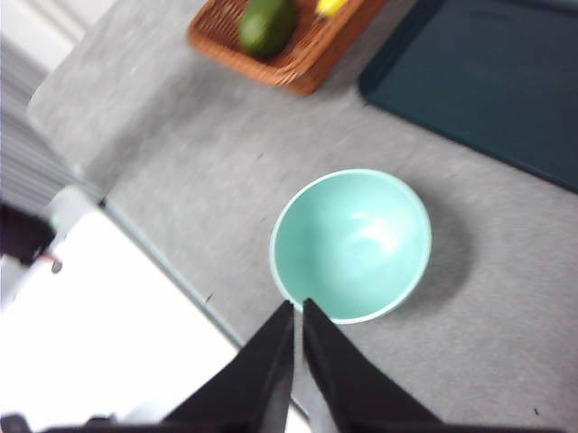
Suppose the fingertips of the gripper sit at the origin. Along the camera axes, x right, y down, z forward, where is the avocado, in cm? Answer: (-3.3, -24.4, 33.0)
